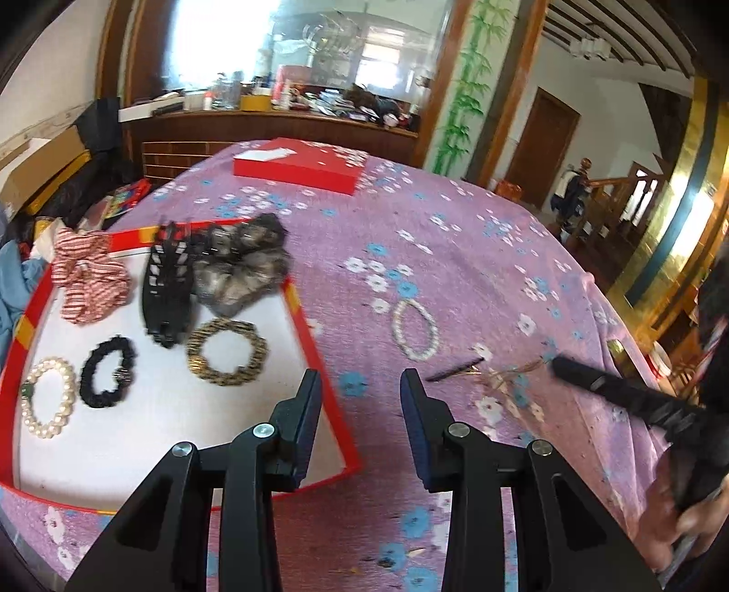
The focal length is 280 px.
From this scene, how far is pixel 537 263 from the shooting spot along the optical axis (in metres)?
0.453

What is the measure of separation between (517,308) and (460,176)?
872 millimetres

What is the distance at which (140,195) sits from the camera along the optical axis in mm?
717

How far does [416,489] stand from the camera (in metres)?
0.147

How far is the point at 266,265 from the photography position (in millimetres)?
209

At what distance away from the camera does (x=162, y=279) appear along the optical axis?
0.171 metres

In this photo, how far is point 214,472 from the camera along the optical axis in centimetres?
6.2

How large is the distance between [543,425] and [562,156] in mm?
5210

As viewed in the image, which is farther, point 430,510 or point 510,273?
point 510,273

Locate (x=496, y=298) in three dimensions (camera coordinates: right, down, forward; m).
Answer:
(0.169, -0.008, 0.325)

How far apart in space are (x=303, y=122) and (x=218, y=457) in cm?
90.7

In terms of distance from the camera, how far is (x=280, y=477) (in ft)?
0.210

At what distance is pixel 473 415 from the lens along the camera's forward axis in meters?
0.197

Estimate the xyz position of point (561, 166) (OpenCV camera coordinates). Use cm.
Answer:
(341.1, -236.9, 348.7)

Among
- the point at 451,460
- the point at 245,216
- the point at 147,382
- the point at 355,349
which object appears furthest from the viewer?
the point at 245,216

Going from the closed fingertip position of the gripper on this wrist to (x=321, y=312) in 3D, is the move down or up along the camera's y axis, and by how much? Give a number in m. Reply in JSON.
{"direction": "up", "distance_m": 0.028}

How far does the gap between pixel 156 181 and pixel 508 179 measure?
15.143ft

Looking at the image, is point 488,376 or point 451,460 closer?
point 451,460

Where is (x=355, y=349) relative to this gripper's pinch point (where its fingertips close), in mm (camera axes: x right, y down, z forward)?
(-6, 1, 92)

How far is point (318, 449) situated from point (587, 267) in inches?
116.26

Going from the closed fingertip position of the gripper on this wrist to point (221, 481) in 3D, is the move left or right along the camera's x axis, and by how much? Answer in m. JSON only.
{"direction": "left", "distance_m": 0.041}

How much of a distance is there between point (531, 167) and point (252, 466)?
506.1 centimetres

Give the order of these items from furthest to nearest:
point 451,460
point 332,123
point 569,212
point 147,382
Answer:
point 569,212
point 332,123
point 147,382
point 451,460

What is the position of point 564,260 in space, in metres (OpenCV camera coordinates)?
(0.465, -0.101, 0.519)

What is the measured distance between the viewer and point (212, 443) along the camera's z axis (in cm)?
13.6

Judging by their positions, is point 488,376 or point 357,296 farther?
point 357,296

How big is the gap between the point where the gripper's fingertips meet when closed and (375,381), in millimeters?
77
